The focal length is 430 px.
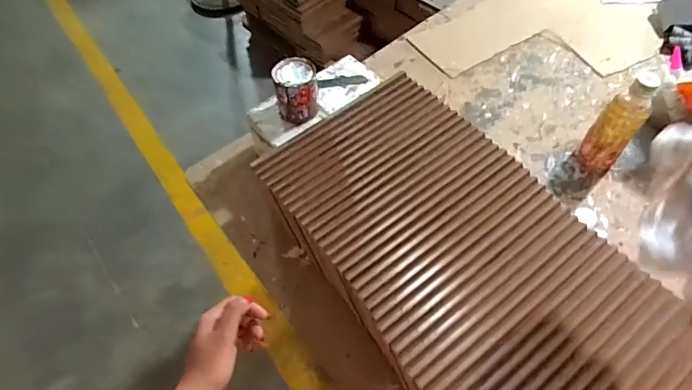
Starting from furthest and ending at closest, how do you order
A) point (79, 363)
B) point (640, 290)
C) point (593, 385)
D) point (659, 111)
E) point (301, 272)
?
1. point (79, 363)
2. point (659, 111)
3. point (301, 272)
4. point (640, 290)
5. point (593, 385)

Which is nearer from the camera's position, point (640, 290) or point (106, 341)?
point (640, 290)

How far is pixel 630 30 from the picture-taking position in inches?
35.21

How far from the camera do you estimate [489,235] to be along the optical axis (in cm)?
55.1

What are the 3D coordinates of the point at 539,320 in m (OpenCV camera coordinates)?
(0.219, 0.142, 0.483)

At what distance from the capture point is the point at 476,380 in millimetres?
452

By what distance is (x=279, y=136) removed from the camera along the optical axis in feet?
2.181

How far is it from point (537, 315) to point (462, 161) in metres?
0.231

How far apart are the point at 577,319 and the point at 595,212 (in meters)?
0.260

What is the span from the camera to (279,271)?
0.632m

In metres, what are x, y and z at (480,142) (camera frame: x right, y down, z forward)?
(0.199, -0.078, 0.629)

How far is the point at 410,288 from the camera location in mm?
509

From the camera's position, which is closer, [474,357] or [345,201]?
[474,357]

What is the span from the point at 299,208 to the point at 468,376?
0.288 m

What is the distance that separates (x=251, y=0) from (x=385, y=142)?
6.759 feet

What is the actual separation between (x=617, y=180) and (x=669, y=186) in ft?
1.277

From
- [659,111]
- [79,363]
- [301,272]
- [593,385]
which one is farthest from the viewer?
[79,363]

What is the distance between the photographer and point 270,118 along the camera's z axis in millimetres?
690

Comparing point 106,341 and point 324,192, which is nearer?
point 324,192

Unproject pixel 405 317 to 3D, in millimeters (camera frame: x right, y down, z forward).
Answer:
(68, 140, 489)

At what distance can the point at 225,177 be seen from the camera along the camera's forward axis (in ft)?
2.441

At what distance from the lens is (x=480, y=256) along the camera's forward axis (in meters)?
0.538

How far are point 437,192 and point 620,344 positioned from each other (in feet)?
0.888
